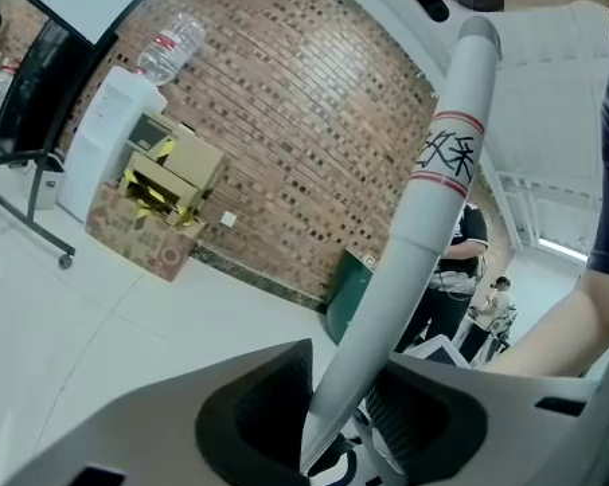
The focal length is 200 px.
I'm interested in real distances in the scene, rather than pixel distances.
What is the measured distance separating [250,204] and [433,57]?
230.1 centimetres

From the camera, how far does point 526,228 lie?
2.341m

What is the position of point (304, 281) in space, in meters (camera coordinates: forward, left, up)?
(1.790, 0.005, -0.339)

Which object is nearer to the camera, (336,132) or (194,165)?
(194,165)

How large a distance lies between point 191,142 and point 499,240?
4207 millimetres

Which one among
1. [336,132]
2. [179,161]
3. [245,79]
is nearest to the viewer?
[179,161]

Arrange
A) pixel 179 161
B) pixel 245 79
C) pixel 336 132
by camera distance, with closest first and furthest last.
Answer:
pixel 179 161, pixel 245 79, pixel 336 132

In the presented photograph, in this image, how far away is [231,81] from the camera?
1145 mm

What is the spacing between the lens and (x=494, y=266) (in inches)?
105.83

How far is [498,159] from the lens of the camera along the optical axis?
1922 mm

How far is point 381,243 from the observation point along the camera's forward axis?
6.165ft

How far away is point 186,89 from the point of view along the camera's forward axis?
43.00 inches

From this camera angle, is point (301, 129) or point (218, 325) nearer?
point (218, 325)

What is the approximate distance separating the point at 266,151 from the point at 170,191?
0.708m

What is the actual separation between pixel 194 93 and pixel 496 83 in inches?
100.69

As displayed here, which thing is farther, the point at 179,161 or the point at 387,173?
the point at 387,173

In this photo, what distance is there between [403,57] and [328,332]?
2.573 metres

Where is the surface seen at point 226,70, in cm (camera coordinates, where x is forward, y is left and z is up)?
(110.8, 57.2, 115.6)

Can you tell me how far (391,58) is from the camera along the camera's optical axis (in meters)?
1.282

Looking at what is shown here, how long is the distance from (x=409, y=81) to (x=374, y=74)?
0.388m

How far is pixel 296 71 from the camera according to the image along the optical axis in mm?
1207

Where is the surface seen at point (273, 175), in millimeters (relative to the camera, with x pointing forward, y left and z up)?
(1436, 230, 488)

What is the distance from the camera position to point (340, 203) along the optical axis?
1.633m
